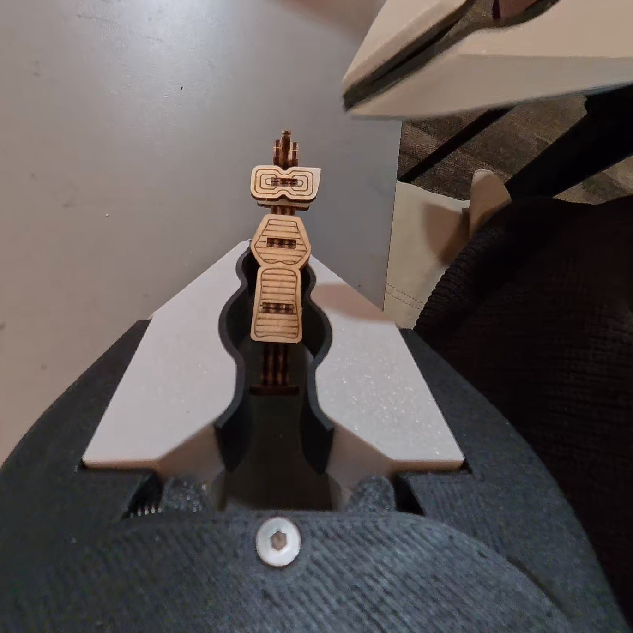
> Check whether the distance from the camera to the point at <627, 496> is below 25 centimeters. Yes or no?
yes
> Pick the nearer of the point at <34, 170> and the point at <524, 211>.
the point at <34, 170>
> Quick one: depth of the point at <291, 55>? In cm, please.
around 17.8 centimeters
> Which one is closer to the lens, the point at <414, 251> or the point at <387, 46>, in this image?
the point at <387, 46>
